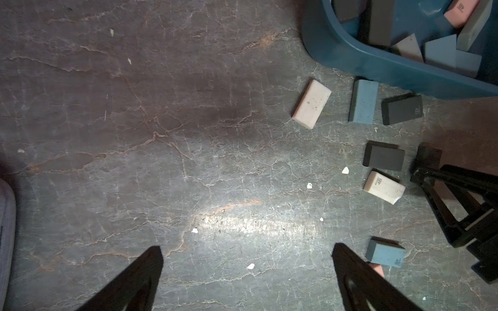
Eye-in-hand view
**Question:** Determine how far the end effector tips are from the slate-grey eraser near [382, 158]. Use centimetres. Digits only.
**Answer:** 20.1

